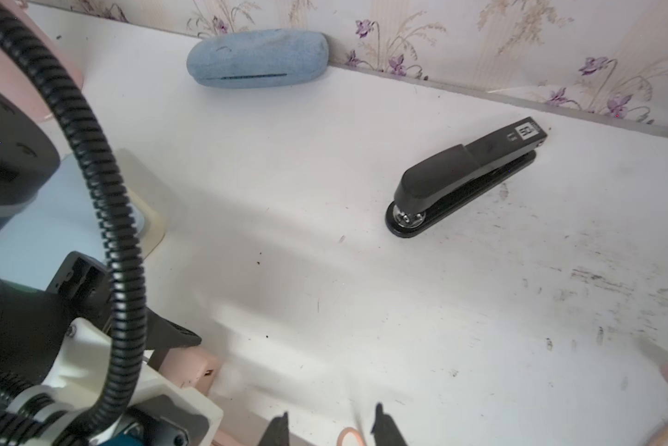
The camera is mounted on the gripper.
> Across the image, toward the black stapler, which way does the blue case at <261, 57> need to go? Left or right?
right
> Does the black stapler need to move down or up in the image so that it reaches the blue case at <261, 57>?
up
